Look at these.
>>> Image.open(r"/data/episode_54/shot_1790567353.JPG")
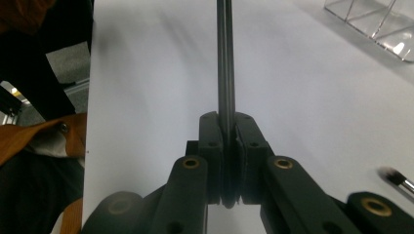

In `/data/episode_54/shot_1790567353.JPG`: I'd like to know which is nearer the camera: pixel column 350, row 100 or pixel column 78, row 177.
pixel column 350, row 100

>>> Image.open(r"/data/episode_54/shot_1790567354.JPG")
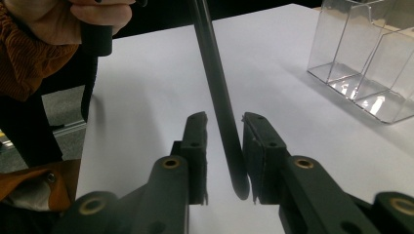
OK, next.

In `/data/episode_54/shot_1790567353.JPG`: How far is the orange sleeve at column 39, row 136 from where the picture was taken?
281 mm

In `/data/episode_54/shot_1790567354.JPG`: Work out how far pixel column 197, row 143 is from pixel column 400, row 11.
280 mm

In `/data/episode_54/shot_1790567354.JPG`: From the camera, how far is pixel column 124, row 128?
251 mm

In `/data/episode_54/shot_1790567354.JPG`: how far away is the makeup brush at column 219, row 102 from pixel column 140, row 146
169 mm

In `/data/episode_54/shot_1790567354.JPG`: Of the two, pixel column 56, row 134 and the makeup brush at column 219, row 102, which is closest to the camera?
the makeup brush at column 219, row 102

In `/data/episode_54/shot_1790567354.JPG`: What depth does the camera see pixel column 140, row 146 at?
227 mm

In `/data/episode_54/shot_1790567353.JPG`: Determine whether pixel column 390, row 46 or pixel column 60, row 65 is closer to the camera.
pixel column 390, row 46

